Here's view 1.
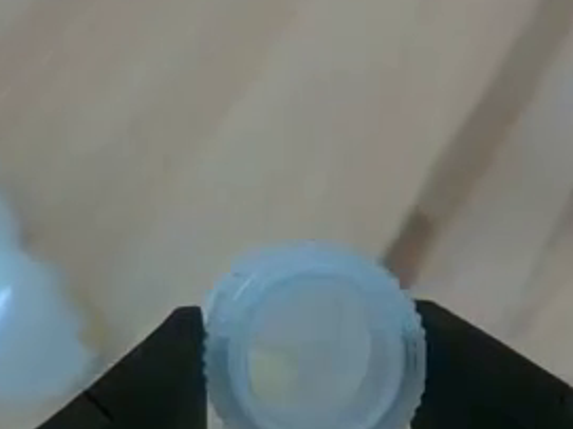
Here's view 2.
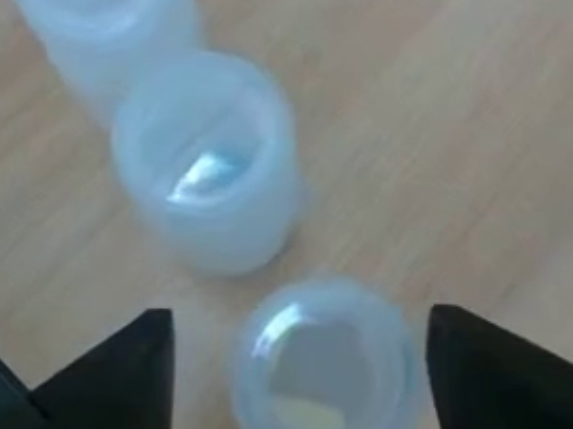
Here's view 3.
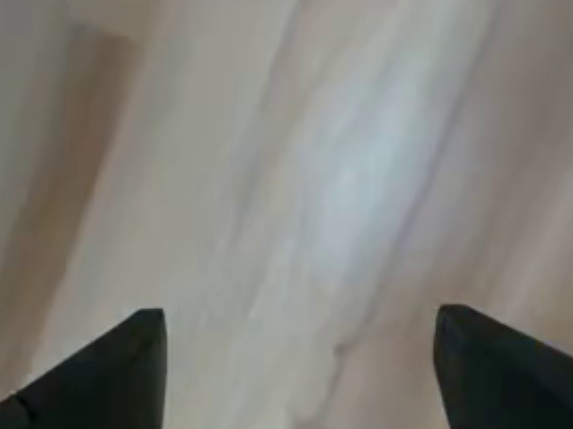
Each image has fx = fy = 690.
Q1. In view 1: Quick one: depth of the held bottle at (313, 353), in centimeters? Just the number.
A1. 9.8

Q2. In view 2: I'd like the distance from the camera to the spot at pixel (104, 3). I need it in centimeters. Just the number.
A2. 12.1

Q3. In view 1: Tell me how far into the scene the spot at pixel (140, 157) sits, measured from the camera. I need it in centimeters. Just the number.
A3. 19.5

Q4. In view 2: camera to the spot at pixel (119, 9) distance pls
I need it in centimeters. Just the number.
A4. 12.2

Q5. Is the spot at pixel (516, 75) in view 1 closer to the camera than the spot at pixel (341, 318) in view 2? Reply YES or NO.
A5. NO

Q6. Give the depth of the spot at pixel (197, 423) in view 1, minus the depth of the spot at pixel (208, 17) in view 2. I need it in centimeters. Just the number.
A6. -9.6

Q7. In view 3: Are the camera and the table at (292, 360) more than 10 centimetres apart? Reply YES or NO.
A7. YES

